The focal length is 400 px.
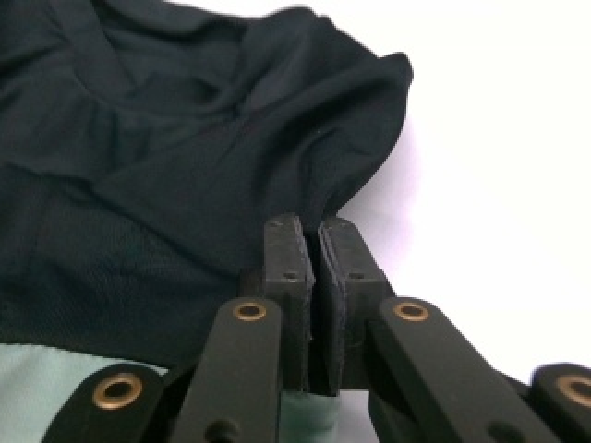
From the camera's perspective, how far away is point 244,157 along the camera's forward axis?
0.465ft

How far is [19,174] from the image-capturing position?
0.16 m

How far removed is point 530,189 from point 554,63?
0.07 meters

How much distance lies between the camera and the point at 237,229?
0.13 m

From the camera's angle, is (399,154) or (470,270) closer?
(470,270)

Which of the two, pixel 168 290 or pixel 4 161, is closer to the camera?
pixel 168 290

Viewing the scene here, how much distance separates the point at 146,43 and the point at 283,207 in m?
0.13

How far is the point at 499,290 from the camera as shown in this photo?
5.03 inches

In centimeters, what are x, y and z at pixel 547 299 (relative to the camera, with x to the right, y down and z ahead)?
(7.6, 2.4, 12.5)

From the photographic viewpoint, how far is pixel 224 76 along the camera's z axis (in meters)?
0.18

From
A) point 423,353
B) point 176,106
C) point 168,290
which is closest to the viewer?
point 423,353

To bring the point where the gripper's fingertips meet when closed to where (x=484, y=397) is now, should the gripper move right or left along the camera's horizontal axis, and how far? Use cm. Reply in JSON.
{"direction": "right", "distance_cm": 2.2}

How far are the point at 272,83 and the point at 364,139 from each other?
57mm

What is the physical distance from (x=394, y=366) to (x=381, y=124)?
9.7 cm

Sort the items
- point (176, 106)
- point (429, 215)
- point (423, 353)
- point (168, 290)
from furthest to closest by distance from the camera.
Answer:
point (176, 106), point (429, 215), point (168, 290), point (423, 353)

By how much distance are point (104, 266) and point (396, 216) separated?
0.329ft

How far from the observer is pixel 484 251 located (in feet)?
0.44

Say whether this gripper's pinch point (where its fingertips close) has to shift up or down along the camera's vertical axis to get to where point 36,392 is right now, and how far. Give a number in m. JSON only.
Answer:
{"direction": "down", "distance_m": 0.037}

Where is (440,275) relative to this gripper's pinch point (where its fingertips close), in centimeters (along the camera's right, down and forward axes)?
(4.4, 0.9, 1.9)

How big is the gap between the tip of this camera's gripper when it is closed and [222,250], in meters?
0.03

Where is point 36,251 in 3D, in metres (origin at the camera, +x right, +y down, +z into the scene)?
(-0.090, 0.011, 0.133)

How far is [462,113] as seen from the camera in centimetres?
16.4

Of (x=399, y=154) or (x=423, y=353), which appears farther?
(x=399, y=154)

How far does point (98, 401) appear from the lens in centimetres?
5.4

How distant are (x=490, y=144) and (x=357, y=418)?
0.371 feet

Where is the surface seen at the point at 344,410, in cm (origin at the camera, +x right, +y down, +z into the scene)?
(1.2, 4.6, 9.7)

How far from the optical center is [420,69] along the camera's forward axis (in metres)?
0.18
